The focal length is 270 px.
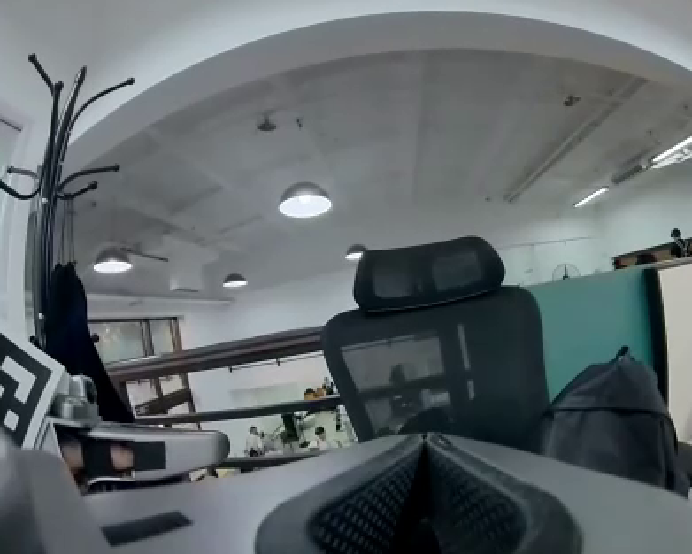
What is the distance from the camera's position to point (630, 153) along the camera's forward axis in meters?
2.796

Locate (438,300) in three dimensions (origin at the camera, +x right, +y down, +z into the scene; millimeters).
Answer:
(209, 52, 586)

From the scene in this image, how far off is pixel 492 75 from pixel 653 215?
14.007 feet

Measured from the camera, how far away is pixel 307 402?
0.791 m

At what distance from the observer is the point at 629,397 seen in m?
0.190

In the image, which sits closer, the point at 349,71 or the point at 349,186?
the point at 349,71

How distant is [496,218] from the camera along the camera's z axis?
4.980m

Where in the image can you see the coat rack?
(50,156)

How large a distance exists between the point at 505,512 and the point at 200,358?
971 mm

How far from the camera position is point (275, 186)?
13.142 feet

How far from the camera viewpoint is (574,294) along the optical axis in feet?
1.892

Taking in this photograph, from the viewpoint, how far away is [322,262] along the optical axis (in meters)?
5.500

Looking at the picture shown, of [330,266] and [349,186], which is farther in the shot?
[330,266]

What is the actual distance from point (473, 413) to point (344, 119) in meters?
3.469

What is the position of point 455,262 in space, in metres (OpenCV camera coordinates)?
(0.256, -0.037, 0.595)

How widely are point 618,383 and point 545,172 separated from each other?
5374mm

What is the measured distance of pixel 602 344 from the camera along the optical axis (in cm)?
53.7

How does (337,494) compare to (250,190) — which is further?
(250,190)
